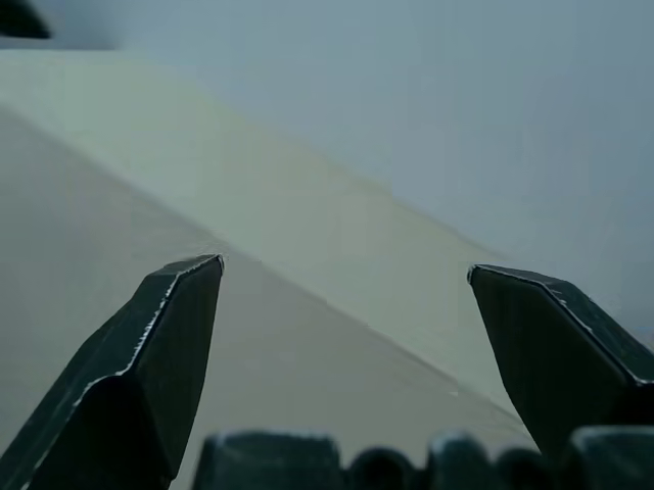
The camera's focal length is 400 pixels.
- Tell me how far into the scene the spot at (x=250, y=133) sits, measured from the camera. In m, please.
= 0.819
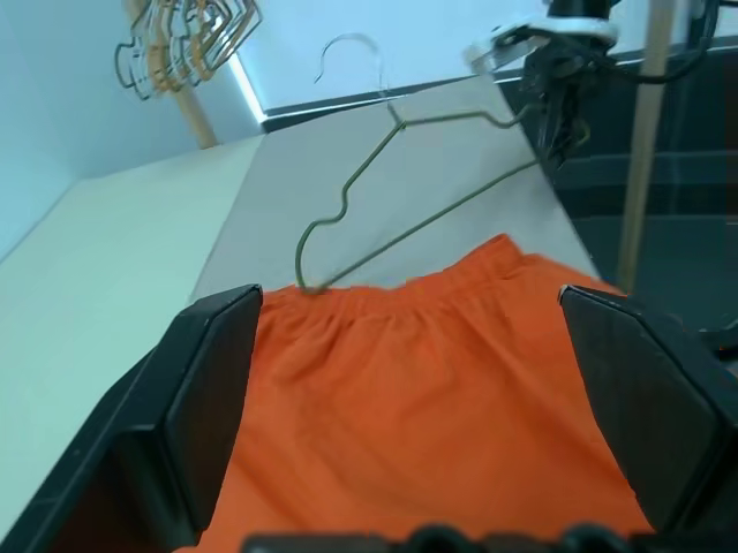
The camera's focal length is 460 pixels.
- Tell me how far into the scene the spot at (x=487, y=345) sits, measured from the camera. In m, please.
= 0.311
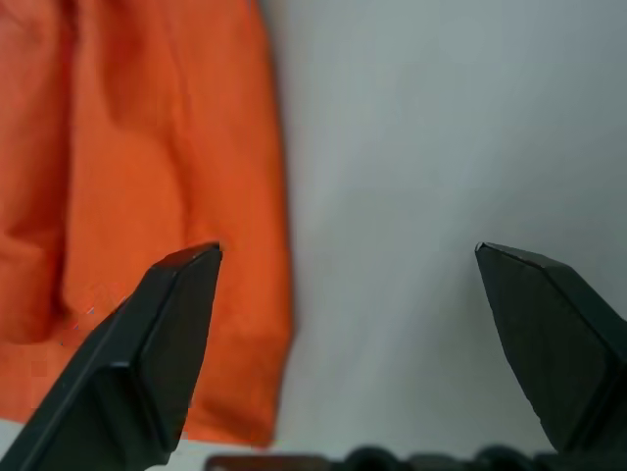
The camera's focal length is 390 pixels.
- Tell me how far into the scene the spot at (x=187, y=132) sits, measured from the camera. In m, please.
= 0.168
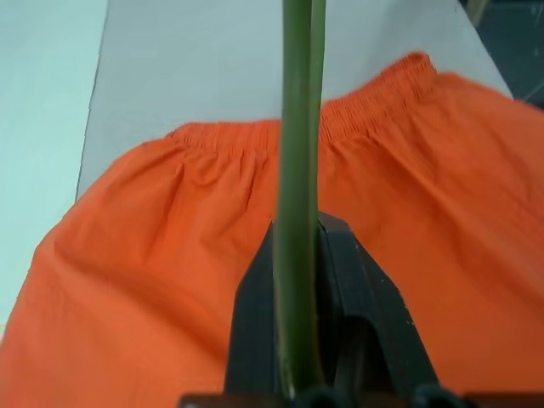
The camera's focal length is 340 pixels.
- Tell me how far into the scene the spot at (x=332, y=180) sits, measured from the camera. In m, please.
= 0.241
